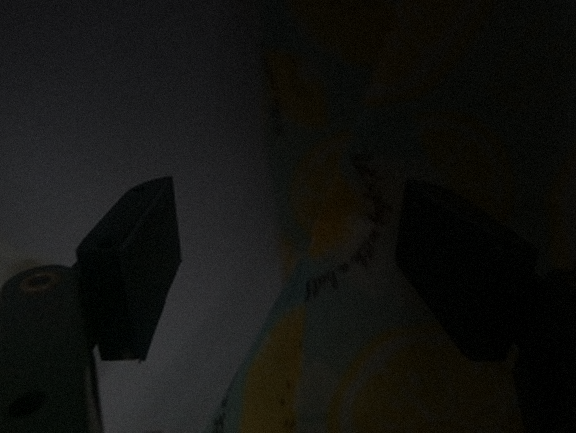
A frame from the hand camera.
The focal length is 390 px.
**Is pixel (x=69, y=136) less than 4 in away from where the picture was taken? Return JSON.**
{"result": false}

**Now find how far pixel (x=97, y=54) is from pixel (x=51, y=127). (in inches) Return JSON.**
{"result_in": 2.0}

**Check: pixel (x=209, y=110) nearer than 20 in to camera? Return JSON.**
{"result": true}

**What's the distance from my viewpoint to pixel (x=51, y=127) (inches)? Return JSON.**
{"result_in": 7.3}

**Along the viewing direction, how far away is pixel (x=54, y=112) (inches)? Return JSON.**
{"result_in": 7.5}

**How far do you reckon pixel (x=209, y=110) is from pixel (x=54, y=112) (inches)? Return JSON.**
{"result_in": 3.1}

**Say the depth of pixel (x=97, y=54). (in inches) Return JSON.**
{"result_in": 8.1}

